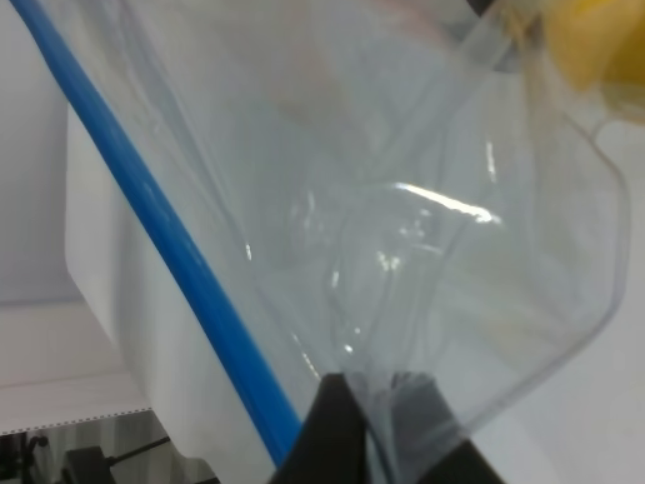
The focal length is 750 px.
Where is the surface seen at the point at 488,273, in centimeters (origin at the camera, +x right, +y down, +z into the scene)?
(5.8, 1.1, 26.3)

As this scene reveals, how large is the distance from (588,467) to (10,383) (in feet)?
5.394

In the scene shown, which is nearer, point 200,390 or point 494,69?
point 494,69

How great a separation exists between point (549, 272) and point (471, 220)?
0.120 feet

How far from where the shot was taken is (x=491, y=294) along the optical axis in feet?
0.856

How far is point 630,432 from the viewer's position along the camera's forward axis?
0.679ft

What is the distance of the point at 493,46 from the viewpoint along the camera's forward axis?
261 millimetres

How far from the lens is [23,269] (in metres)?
1.037

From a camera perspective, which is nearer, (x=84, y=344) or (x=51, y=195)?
(x=51, y=195)

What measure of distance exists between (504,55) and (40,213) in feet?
2.731

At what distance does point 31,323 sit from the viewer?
155.4 cm

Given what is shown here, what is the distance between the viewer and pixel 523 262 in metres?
0.253

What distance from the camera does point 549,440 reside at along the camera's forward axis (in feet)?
0.765

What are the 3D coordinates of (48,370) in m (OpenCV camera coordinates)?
(-0.599, 0.281, 1.685)

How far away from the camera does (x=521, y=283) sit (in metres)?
0.253

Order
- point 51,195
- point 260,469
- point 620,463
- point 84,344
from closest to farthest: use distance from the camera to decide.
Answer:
1. point 620,463
2. point 260,469
3. point 51,195
4. point 84,344

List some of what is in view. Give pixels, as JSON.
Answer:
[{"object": "strip", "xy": [153, 219]}]

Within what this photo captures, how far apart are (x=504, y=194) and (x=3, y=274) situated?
914 mm
